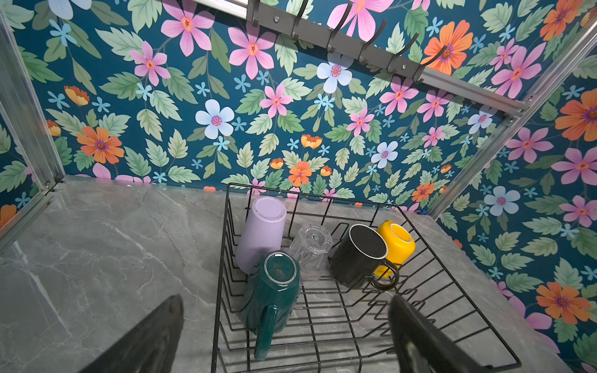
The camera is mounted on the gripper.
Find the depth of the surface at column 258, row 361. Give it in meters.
0.319 meters

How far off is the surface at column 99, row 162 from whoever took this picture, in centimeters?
50.2 centimeters

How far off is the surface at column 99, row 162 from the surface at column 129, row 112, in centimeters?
15.3 centimeters

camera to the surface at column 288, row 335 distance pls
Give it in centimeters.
35.6 centimeters

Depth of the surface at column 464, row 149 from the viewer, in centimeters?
68.9 centimeters

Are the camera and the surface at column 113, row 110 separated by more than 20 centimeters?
yes

